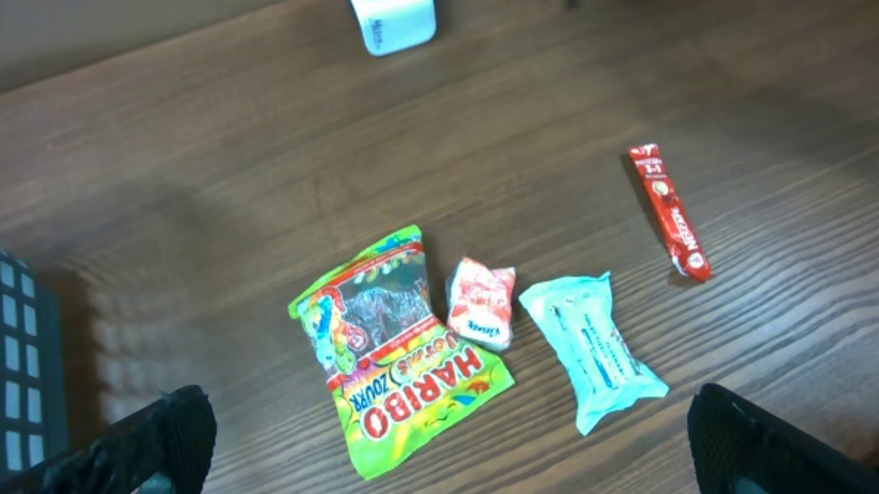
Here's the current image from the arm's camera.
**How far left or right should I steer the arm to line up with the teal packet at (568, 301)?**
Right: 3.8 inches

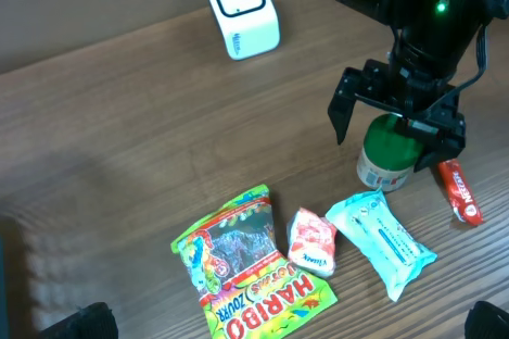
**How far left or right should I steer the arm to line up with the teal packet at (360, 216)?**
Right: 3.1 inches

